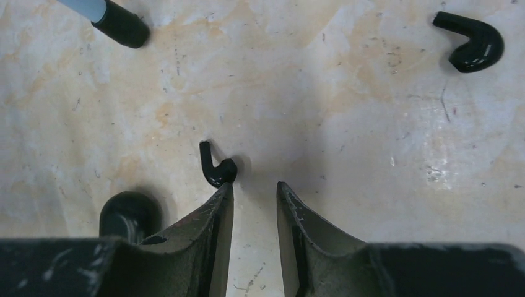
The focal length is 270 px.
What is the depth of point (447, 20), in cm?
11.5
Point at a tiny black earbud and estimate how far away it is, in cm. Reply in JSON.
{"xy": [480, 52], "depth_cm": 10.9}
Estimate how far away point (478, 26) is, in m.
0.108
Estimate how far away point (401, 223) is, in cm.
13.5
